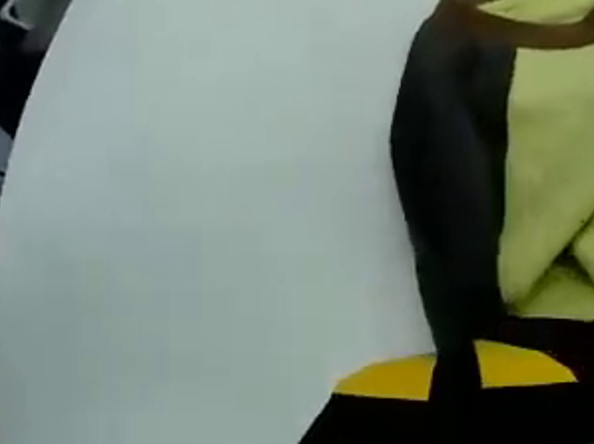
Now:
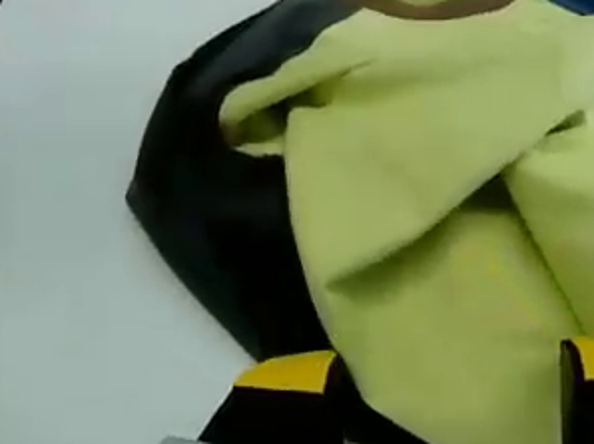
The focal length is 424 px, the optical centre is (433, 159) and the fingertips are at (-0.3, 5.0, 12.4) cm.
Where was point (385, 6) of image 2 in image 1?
[536, 38]
